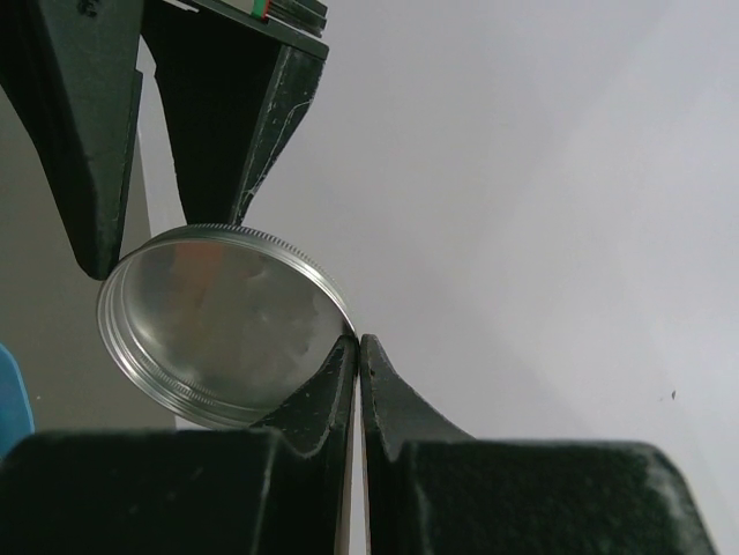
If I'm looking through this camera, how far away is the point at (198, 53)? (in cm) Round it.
Estimated at 16 centimetres.
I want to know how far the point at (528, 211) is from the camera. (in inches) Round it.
Around 23 inches.
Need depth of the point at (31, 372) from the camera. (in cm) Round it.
33 centimetres, roughly.
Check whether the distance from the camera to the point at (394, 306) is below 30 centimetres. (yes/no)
no
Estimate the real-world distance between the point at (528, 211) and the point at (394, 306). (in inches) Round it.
8 inches
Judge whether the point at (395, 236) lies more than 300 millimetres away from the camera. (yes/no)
yes
